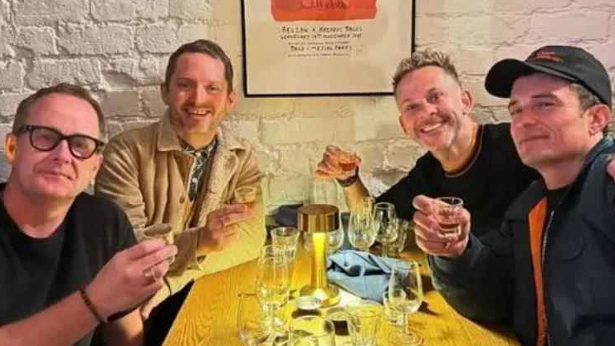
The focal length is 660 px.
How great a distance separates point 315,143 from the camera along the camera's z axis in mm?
2223

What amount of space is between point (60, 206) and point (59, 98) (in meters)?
0.24

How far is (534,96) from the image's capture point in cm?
143

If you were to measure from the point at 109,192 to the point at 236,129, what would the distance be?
52 cm

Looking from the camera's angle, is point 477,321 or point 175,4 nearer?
point 477,321

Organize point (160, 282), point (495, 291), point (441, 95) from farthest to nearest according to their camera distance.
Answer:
point (441, 95) > point (495, 291) > point (160, 282)

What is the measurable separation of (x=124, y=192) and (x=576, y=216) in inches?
46.2

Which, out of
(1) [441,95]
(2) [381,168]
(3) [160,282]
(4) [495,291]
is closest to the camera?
(3) [160,282]

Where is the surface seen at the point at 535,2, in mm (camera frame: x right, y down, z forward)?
(736, -551, 2117)

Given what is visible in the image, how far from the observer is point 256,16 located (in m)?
2.10

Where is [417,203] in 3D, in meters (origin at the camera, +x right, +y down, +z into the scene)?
(0.24, 0.07, 1.44)

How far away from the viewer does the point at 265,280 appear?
1.41 metres

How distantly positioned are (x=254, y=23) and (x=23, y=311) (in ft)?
3.74

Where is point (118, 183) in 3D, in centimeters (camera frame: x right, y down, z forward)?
(-53, 3, 184)

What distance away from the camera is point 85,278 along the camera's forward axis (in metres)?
1.45

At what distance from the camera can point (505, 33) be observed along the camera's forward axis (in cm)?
213

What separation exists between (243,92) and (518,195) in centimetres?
92

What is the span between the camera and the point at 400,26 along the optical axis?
211 cm

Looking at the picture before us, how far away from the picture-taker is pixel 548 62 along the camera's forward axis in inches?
55.6

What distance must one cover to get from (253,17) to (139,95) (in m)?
0.45

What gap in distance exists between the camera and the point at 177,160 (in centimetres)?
194

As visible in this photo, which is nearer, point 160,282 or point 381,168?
point 160,282

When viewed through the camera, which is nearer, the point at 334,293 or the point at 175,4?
the point at 334,293
